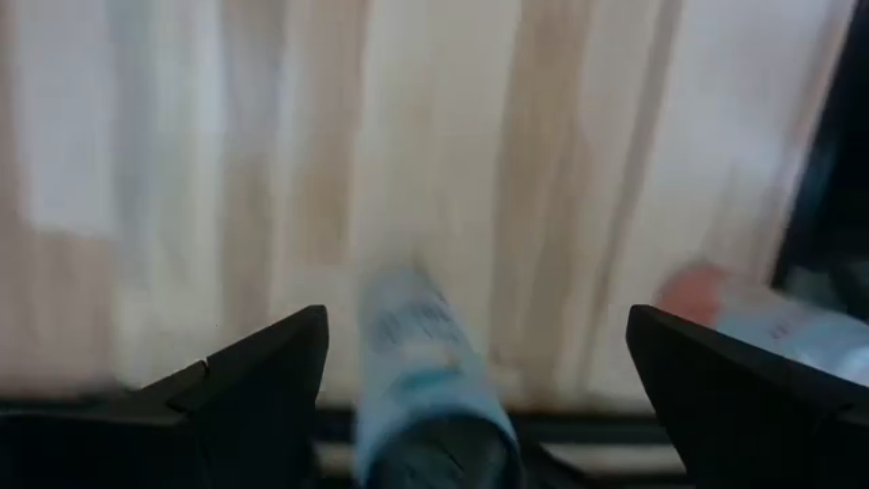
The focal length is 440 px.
[request] Is the pale blue can at (x=428, y=374) beyond where the jaws end up after a 8 cm advance along their pointing direction?
Options: Yes | No
[reply] No
[request] Test item: indicate whether the pale blue can at (x=428, y=374) is located left or right of the gripper.
Options: right | left
[reply] left
[request] End effector frame, image vertical: up or down toward the pale blue can at (x=428, y=374)?
Options: down | up
[reply] down
